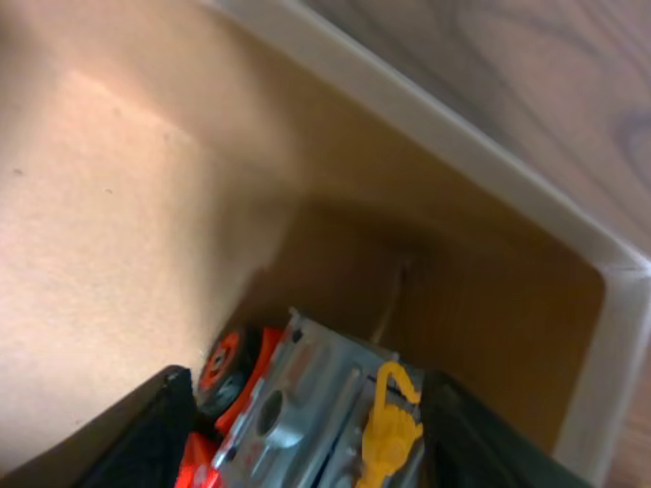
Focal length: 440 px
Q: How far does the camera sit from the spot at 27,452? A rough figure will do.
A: I'd say 14 cm.
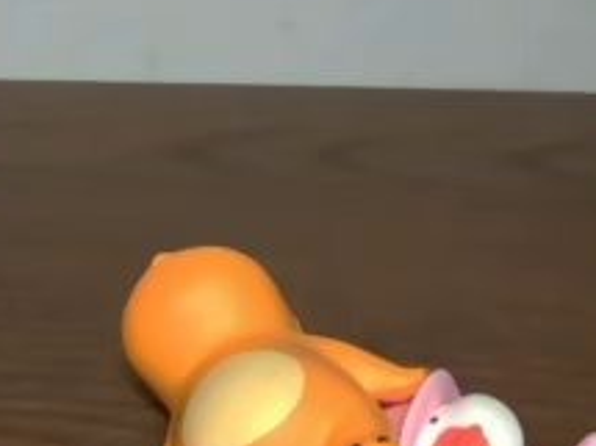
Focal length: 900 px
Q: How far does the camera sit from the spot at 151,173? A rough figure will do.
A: I'd say 50 cm.
